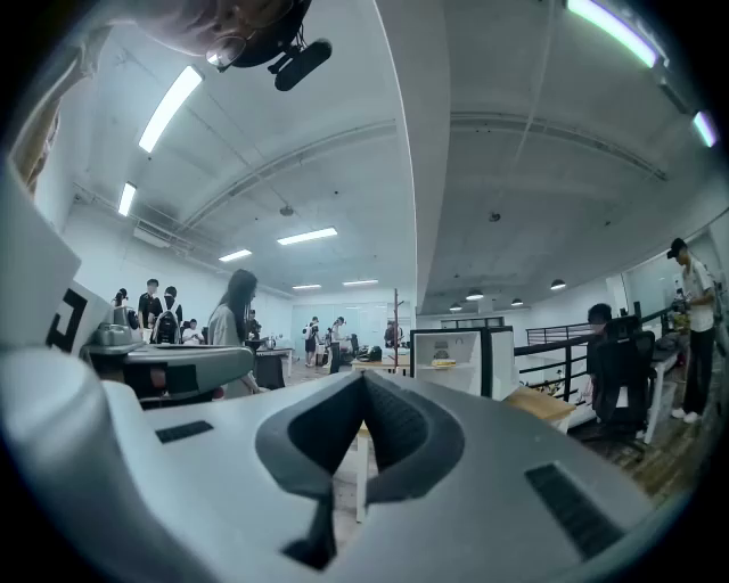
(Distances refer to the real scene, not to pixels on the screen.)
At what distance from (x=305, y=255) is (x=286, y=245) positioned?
2.340 ft

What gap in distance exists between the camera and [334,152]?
1.785 metres

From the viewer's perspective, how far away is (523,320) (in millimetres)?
4896

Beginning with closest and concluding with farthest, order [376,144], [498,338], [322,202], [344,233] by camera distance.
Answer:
[498,338]
[376,144]
[322,202]
[344,233]

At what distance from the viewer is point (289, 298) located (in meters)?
5.935

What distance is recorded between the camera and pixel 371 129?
1.483 metres

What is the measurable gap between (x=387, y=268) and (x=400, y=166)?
3.749m

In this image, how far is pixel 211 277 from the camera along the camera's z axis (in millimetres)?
4152

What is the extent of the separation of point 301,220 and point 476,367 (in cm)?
373.4

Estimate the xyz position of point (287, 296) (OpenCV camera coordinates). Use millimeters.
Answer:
(-2773, 273, 5848)

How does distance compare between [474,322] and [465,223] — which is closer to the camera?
[465,223]

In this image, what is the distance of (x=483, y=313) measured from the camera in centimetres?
554.0

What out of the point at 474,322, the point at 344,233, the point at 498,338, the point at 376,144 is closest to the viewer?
the point at 498,338

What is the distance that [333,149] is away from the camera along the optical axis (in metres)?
1.762

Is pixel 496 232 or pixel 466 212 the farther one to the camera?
pixel 496 232

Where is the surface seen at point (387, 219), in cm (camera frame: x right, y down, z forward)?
(47.7, -146.8, 344.8)

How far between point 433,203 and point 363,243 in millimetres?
3348

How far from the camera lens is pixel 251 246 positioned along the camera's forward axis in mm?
4244

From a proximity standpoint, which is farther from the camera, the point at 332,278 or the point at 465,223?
the point at 332,278

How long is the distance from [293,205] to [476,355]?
3.541 meters

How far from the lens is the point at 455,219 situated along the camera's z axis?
3.060 meters

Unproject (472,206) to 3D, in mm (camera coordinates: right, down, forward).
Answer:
(1969, -1518, 2696)

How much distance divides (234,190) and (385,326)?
492.6 centimetres
